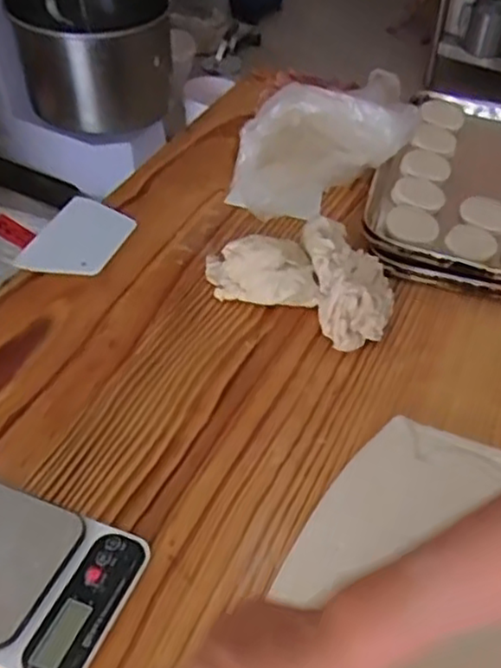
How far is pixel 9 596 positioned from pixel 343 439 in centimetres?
32.0

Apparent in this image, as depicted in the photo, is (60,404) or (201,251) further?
(201,251)

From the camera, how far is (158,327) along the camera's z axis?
779 millimetres

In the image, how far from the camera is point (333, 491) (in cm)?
63.2

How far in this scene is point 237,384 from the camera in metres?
0.73

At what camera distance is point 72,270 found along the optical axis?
82.5cm

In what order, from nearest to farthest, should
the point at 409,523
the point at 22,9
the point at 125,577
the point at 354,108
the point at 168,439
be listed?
the point at 125,577 < the point at 409,523 < the point at 168,439 < the point at 354,108 < the point at 22,9

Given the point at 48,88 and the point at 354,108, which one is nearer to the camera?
the point at 354,108

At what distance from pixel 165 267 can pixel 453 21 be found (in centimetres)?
91.7

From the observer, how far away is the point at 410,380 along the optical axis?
0.73m

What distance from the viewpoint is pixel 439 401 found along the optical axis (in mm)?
721

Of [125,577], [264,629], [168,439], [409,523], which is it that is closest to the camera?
[264,629]

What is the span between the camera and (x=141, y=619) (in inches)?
21.58

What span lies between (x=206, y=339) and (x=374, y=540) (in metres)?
0.28

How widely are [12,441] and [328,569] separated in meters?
0.31

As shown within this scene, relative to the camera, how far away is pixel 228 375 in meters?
0.73

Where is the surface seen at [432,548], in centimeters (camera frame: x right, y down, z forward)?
(10.0, 11.8, 36.8)

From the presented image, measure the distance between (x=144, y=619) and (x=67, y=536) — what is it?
0.301 ft

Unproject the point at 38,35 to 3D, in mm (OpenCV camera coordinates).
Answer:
(-403, -574, 1417)

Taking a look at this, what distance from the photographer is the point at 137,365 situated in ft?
2.43

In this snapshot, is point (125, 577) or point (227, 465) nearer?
point (125, 577)

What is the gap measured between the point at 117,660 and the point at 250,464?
20.8 cm

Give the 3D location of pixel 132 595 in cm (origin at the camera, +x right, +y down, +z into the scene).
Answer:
(-9.3, 21.0, 56.3)
